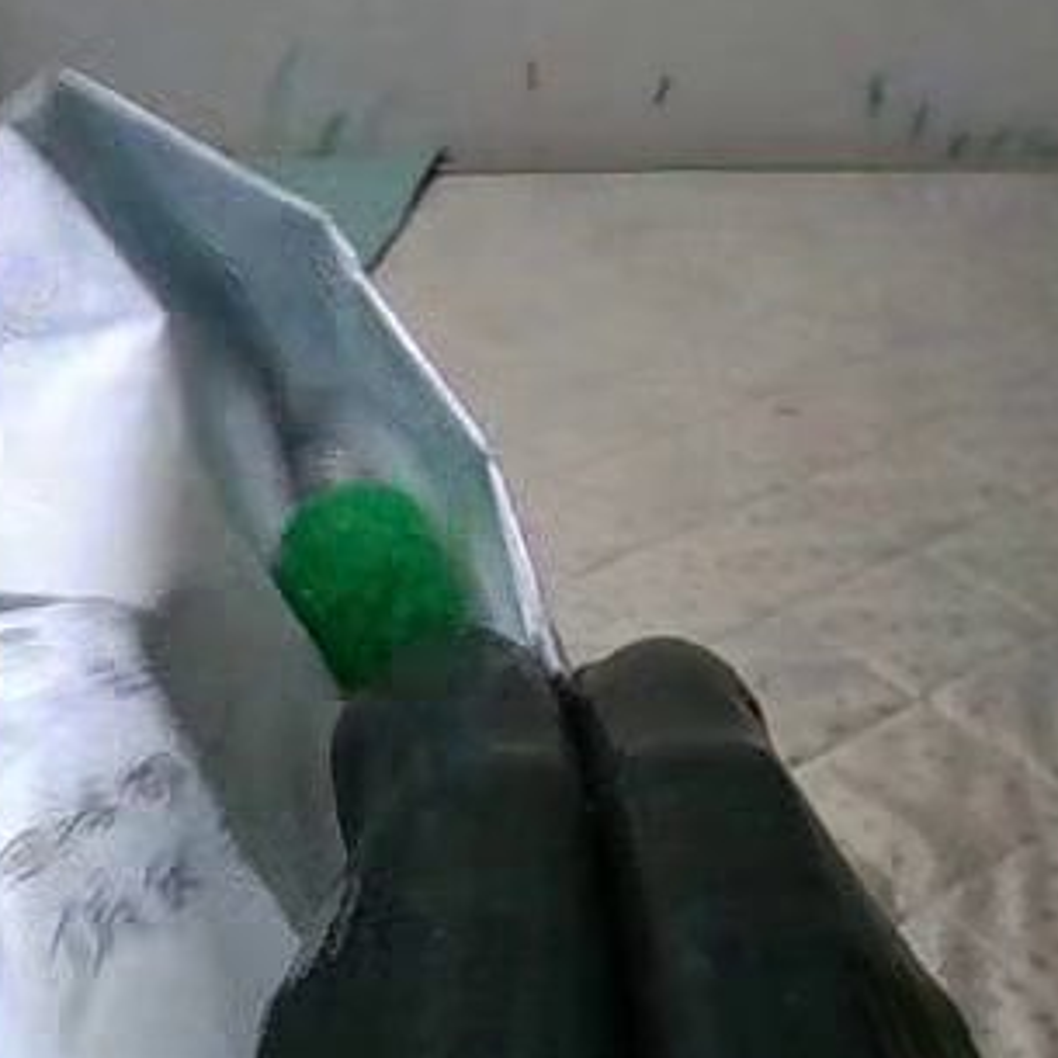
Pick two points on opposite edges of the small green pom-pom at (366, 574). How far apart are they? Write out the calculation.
Physical size ≈ 1.4 cm
Endpoints: (298, 618), (436, 531)
Size in the image = √((436 − 298)² + (618 − 531)²) = 163 px
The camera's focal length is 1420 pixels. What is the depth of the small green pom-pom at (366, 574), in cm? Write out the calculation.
Depth = focal length × physical size / size in the image = 1420 × 1.4 / 163 = 12.2 cm
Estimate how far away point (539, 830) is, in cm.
7.1
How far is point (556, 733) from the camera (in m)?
0.084
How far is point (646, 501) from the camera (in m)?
0.825
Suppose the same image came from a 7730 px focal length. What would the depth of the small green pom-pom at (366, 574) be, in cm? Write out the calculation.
Depth = focal length × physical size / size in the image = 7730 × 1.4 / 163 = 66.4 cm
